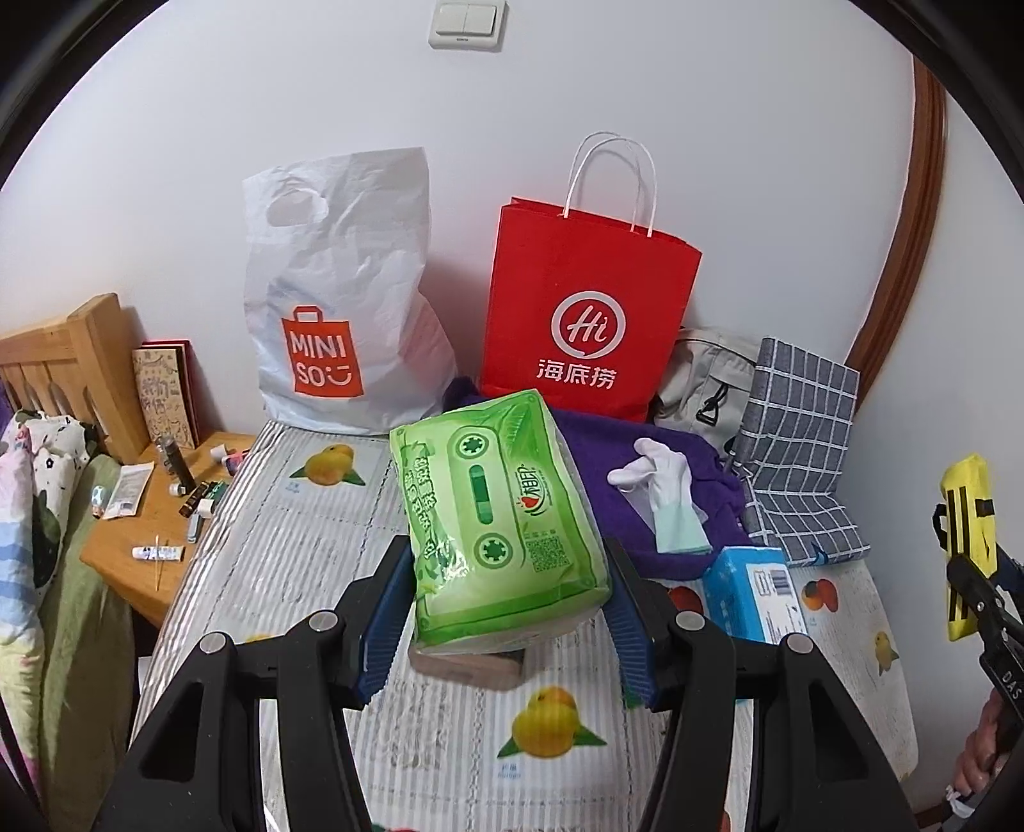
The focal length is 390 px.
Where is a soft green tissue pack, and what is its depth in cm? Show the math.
Location: (503, 530)
Edge pixels: (410, 537), (590, 509)
Size in the image = √((590 - 410)² + (537 - 509)²) = 182 px
Actual size ≈ 5.1 cm
Distance from the camera = focal length · actual size / size in the image = 390 · 5.1 / 182 = 10.9 cm
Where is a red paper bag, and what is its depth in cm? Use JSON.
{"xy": [588, 293], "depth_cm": 40.1}
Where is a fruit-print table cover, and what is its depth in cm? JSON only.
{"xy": [442, 761], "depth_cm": 22.1}
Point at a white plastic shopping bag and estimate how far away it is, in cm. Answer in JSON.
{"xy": [353, 353], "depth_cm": 35.4}
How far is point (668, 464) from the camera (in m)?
0.423
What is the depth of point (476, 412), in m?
0.124
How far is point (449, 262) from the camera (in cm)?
49.1
